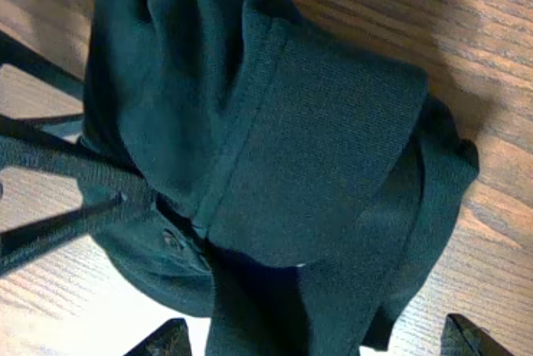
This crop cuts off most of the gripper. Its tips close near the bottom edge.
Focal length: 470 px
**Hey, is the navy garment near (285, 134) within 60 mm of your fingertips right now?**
No

